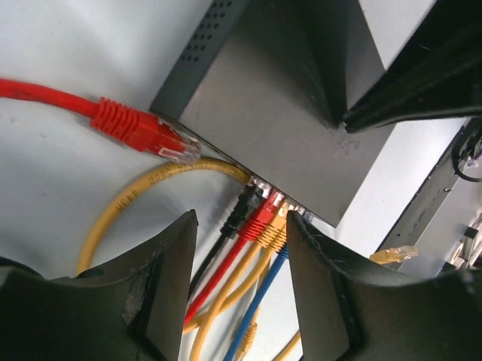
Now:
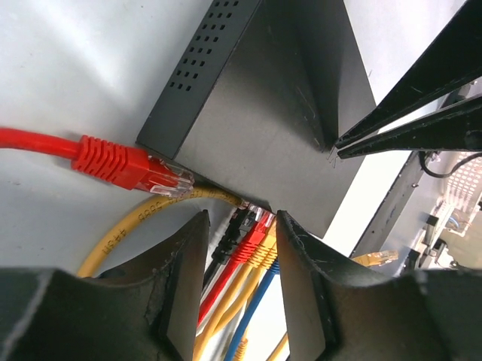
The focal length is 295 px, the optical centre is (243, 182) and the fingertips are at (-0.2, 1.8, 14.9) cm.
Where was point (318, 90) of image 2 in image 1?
[325, 69]
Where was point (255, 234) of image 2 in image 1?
[263, 212]
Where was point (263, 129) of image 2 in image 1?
[268, 102]
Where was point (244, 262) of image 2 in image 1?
[252, 241]
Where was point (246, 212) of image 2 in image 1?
[254, 188]
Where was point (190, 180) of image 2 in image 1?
[197, 148]
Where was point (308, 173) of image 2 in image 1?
[318, 155]
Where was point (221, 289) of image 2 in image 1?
[229, 265]
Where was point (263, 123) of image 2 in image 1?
[268, 96]
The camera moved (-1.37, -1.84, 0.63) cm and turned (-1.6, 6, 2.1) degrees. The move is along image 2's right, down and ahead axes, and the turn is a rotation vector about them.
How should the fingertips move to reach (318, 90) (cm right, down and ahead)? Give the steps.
Match in image 1: (325, 69)
Lens distortion: small
Corrected for the turn = (325, 69) rotated by (1.6, -6, -2.1) degrees = (289, 60)
Shift in y = 60 - 90 = -30 px
Pixels from centre = 60 - 182 = -122 px
Depth = (focal length · move down - pixels from centre · move ahead) / shift = (295 · (-1.84) - (-122) · 0.63) / (-30) = (-542.8 - (-76.86)) / (-30) = -465.94 / (-30) = 15.5 cm
Right of the camera = (x - centre x) · depth / focal length = (318 - 243) · 15.5 / 295 = 3.9 cm
Down from the camera = (y - centre y) · depth / focal length = (90 - 182) · 15.5 / 295 = -4.8 cm
Offset = (right, down, depth) - fingertips = (3.9, -4.8, 15.5) - (-0.2, 1.8, 14.9) = (4.1, -6.6, 0.6) cm
If I closed now, would that point be between the fingertips? no
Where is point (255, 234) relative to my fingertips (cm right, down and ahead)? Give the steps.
Match in image 1: (263, 212)
Lens distortion: small
Corrected for the turn = (263, 212) rotated by (1.6, -6, -2.1) degrees = (233, 203)
Shift in y = 203 - 234 = -31 px
Pixels from centre = 203 - 182 = 21 px
Depth = (focal length · move down - pixels from centre · move ahead) / shift = (295 · (-1.84) - 21 · 0.63) / (-31) = (-542.8 - 13.23) / (-31) = -556.03 / (-31) = 17.9 cm
Right of the camera = (x - centre x) · depth / focal length = (255 - 243) · 17.9 / 295 = 0.7 cm
Down from the camera = (y - centre y) · depth / focal length = (234 - 182) · 17.9 / 295 = 3.2 cm
Offset = (right, down, depth) - fingertips = (0.7, 3.2, 17.9) - (-0.2, 1.8, 14.9) = (0.9, 1.4, 3.0) cm
If I closed now, would that point be between the fingertips? no
